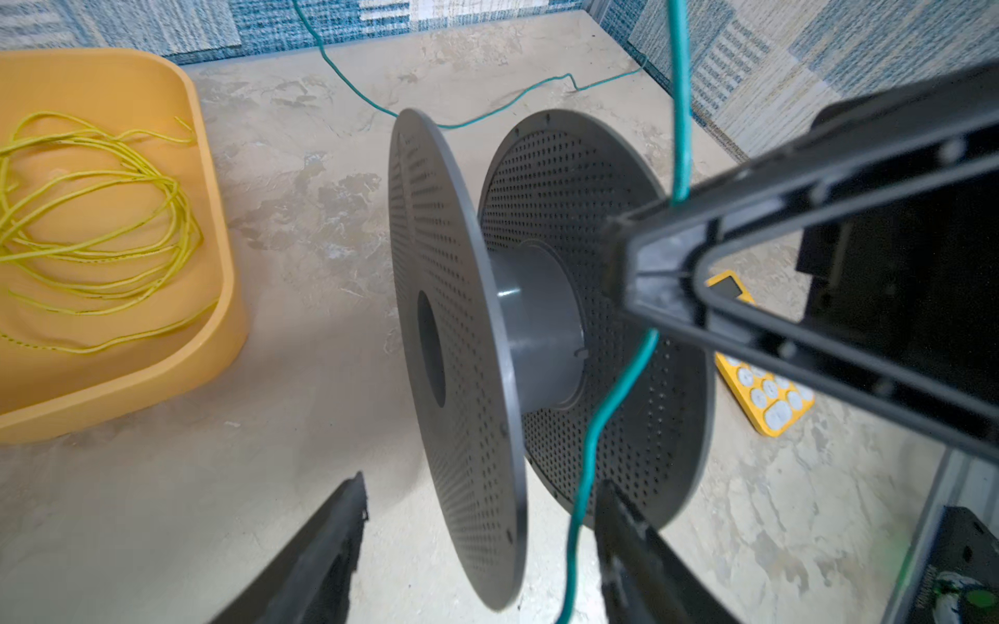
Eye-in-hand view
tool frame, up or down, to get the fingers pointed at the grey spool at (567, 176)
up
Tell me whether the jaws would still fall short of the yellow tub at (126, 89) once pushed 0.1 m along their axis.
yes
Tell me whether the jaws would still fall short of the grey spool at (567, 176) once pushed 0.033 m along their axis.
yes
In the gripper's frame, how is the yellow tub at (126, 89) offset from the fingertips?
26.6 cm to the left, 10.4 cm up and 24.8 cm forward
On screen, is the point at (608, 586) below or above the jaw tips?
below
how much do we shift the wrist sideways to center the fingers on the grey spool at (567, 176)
3.5 cm to the right
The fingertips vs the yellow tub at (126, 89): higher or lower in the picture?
lower
